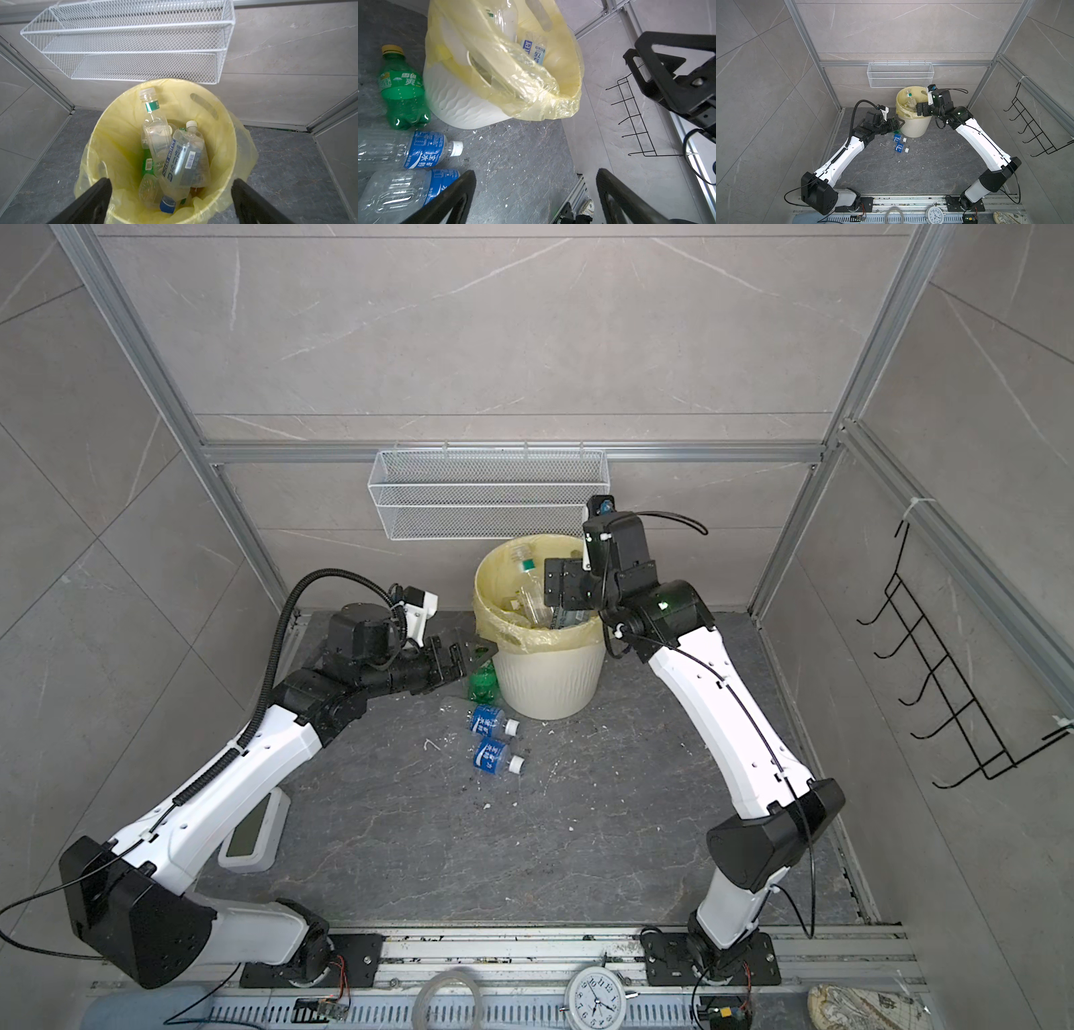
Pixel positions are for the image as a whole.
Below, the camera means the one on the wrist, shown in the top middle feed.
Which of the two, the green bottle at x=401, y=87 or the spot at pixel x=545, y=183, is further from the camera? -> the spot at pixel x=545, y=183
Estimate the camera's range to the spot at pixel x=426, y=145. I need it in cm. -> approximately 23.1 centimetres
How far does the spot at pixel x=398, y=121 lie from the point of view of this shot? I need it in cm. -> approximately 22.4 centimetres
